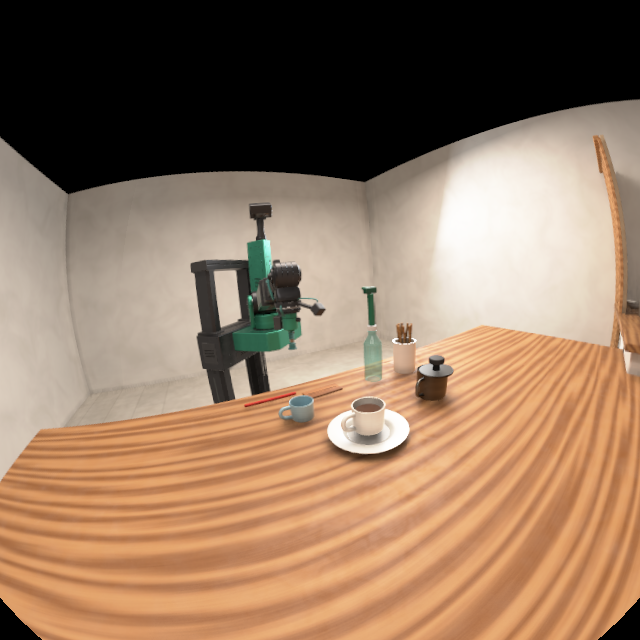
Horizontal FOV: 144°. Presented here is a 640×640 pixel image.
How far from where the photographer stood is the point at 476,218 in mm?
2324

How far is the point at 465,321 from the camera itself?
2.725 m

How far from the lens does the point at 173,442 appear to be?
0.550 m

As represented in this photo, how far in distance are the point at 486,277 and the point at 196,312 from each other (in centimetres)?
347.8

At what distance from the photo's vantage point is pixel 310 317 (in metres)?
3.735

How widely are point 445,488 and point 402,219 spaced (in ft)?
11.801

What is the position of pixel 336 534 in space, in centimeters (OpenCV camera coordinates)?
(2.6, 33.6, 30.1)

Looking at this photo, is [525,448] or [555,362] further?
[555,362]

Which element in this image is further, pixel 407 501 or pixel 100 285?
pixel 100 285

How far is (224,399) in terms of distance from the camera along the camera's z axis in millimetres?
1182

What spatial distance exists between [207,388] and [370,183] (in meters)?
3.882

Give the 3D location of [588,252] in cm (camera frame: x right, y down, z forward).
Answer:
(235.1, -59.1, 128.5)

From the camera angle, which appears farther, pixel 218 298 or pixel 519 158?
pixel 218 298

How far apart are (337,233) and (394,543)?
388.3cm

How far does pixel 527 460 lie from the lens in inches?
13.80

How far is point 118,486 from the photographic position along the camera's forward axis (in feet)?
1.153

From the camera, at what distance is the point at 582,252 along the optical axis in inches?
52.80

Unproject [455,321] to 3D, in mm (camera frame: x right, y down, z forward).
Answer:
(1678, 19, 2861)

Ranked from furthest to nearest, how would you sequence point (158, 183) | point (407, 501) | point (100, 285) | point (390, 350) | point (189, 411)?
point (390, 350) > point (158, 183) > point (100, 285) > point (189, 411) > point (407, 501)

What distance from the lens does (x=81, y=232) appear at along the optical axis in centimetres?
209.8

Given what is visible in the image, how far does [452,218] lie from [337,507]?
3.144 meters

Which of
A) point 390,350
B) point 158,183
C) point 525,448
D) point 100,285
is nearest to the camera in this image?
point 525,448

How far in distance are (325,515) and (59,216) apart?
3.845m
